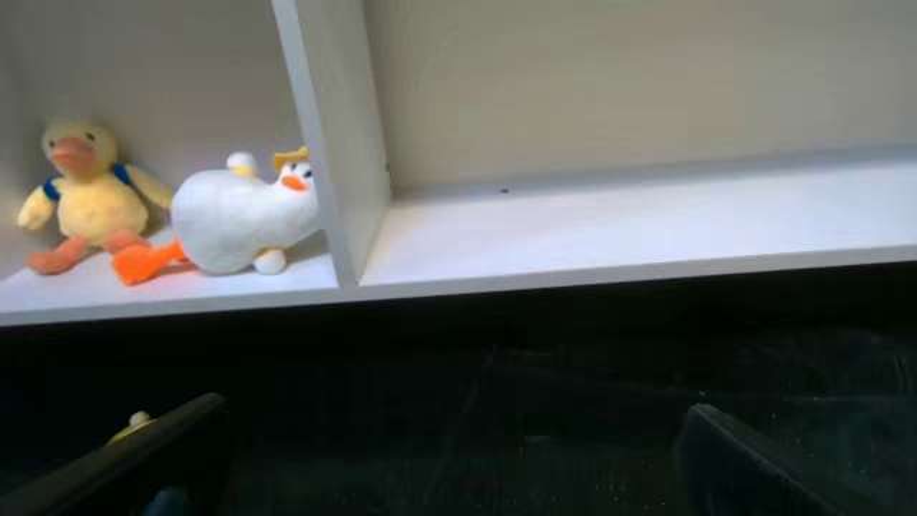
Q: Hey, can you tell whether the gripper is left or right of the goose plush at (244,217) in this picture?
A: right
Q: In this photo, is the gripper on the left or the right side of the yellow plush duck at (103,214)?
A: right
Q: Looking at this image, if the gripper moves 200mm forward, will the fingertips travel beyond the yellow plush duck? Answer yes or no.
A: no
